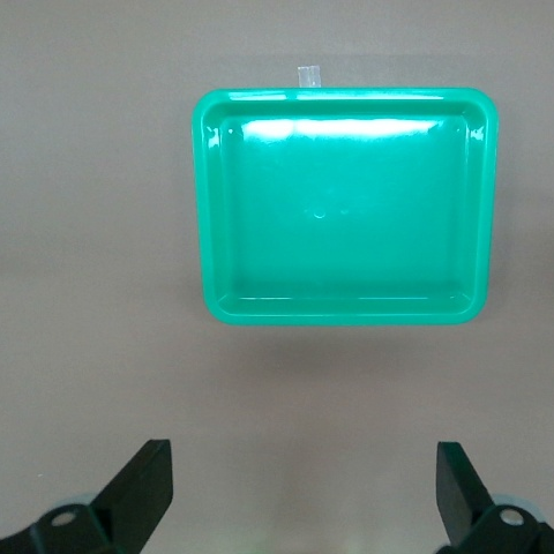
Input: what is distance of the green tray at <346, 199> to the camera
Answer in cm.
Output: 52.7 centimeters, roughly.
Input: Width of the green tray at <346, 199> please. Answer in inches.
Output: Around 13.0 inches across.
